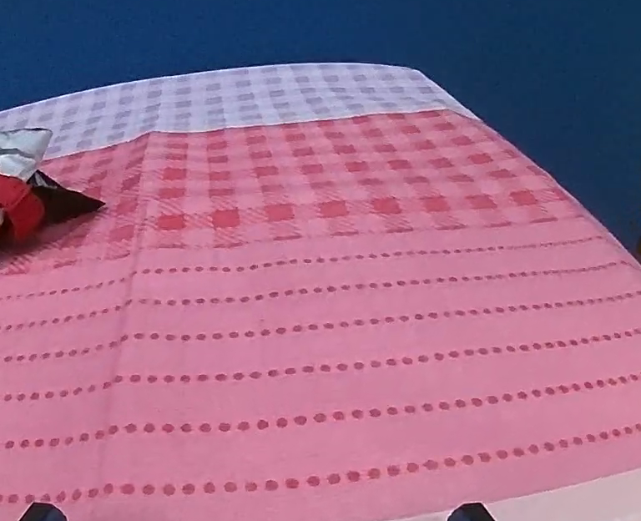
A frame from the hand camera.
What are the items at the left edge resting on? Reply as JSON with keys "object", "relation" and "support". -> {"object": "items at the left edge", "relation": "on", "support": "patterned cloth"}
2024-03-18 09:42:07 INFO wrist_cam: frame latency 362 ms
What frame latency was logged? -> 362 ms
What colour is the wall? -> Dark blue
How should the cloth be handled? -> Pinch it gently at an edge and lift slowly so that it doesn't snag or drag other items along.
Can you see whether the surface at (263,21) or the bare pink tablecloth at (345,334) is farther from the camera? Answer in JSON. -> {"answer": "surface at (263,21)"}
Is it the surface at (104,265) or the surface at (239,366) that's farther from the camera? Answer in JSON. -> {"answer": "surface at (104,265)"}
